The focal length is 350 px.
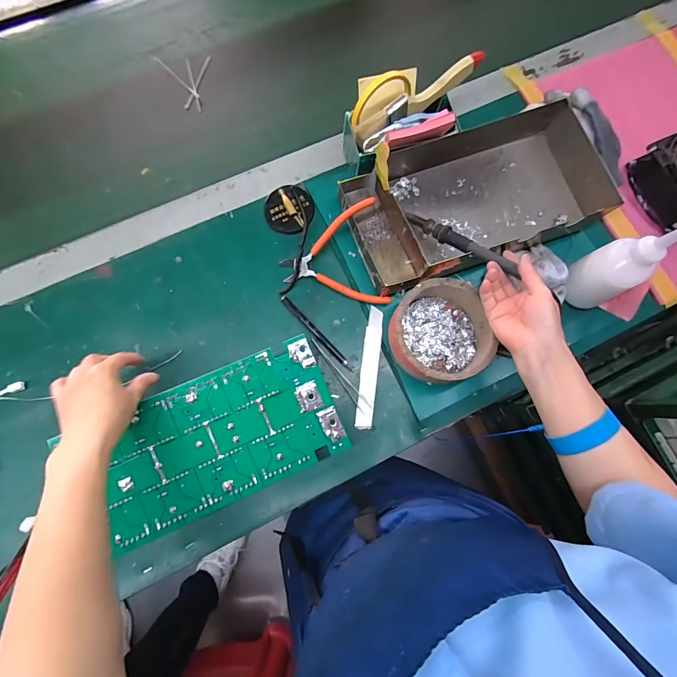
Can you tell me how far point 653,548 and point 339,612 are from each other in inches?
8.63

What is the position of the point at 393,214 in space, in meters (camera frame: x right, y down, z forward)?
(0.071, -0.160, 0.450)

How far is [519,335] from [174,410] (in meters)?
0.374

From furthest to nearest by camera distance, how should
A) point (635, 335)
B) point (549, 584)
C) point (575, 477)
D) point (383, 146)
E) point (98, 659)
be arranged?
point (635, 335) → point (383, 146) → point (575, 477) → point (98, 659) → point (549, 584)

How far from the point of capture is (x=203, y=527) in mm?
410

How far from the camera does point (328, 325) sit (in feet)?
1.529

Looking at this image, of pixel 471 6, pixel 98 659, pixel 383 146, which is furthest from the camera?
pixel 471 6

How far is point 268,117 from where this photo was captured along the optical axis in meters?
0.536

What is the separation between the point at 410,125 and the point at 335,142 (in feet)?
0.443

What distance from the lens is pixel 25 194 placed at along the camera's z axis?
499mm

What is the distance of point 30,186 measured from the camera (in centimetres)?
49.8

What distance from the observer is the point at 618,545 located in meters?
0.265

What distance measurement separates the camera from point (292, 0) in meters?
0.594

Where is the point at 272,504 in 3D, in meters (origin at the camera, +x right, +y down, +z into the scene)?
(-0.078, 0.197, 0.414)

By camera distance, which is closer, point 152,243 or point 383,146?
point 383,146

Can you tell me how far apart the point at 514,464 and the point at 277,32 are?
1116mm

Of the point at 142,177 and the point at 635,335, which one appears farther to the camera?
the point at 635,335

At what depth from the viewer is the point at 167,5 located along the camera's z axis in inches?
22.11

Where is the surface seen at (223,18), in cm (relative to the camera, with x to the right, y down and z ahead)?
(-18.9, -52.8, 57.7)

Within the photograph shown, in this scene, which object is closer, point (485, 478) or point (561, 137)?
point (561, 137)

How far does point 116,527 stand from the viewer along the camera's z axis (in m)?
0.364

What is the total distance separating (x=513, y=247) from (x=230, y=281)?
0.383 metres

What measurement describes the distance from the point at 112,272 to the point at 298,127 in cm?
34.0
